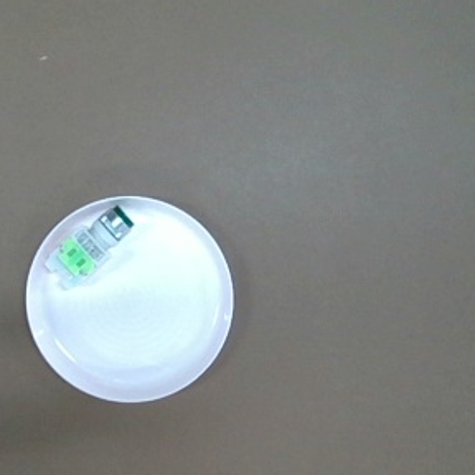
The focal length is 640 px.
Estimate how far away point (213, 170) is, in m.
0.57
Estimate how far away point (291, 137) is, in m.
0.56
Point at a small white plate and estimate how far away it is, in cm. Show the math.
Position in the image: (131, 335)
Edge pixels: (27, 299), (233, 299)
Size in the image = 233 - 27 = 206 px
Real size ≈ 18.5 cm
Depth = focal length · real size / size in the image = 640 · 18.5 / 206 = 57.5 cm
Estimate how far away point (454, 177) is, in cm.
56.5
